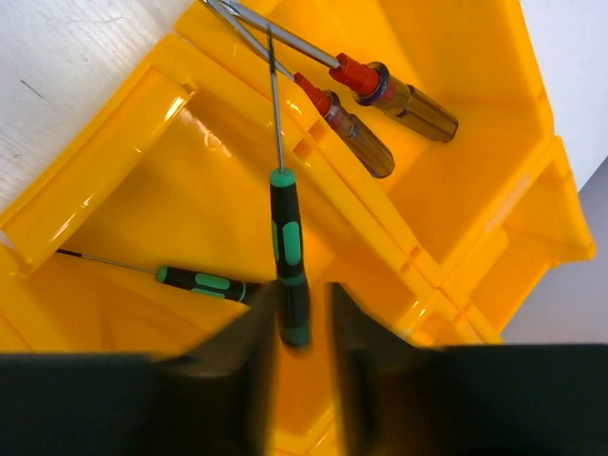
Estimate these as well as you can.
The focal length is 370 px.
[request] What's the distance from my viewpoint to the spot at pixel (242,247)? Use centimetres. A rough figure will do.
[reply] 23 centimetres.
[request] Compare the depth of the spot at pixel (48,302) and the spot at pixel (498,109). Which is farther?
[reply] The spot at pixel (498,109).
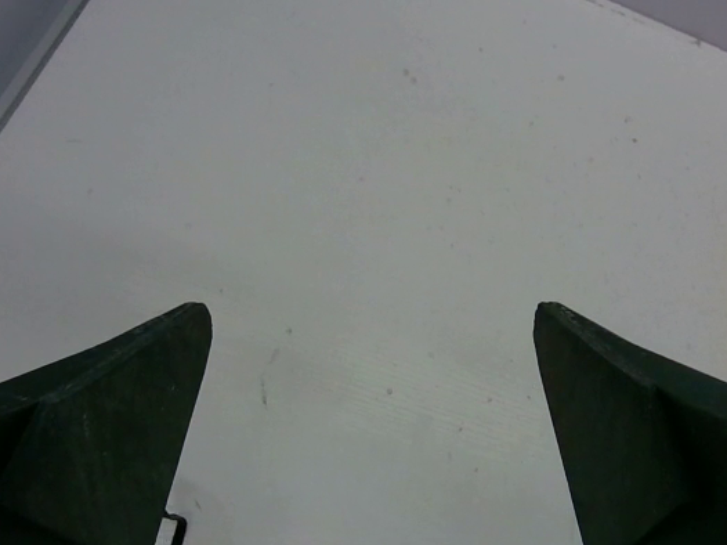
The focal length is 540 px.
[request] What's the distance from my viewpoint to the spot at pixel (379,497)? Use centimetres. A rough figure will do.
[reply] 40 centimetres.
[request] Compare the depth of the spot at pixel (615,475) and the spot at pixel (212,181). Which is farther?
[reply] The spot at pixel (212,181).
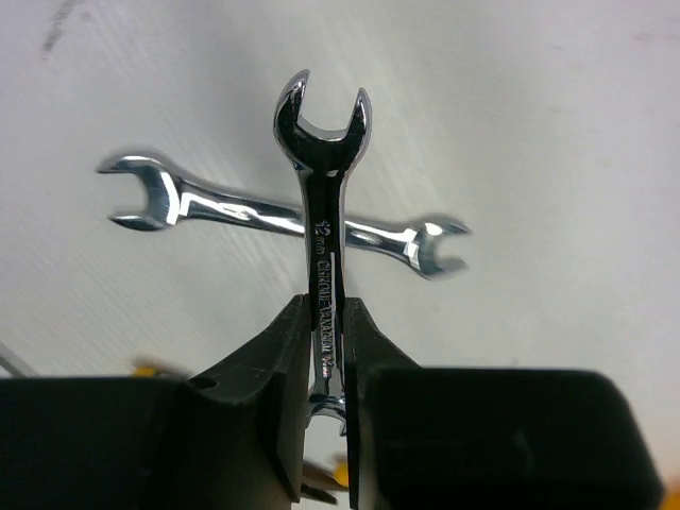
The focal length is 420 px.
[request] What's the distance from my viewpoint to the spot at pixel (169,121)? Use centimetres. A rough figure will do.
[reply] 17 centimetres.
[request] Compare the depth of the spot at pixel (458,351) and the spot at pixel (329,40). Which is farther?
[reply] The spot at pixel (458,351).
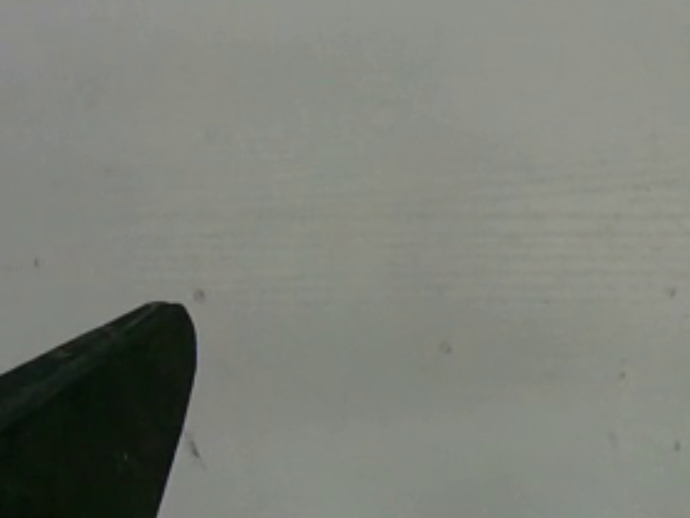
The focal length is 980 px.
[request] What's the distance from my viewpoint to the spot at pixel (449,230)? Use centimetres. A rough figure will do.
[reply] 36 centimetres.
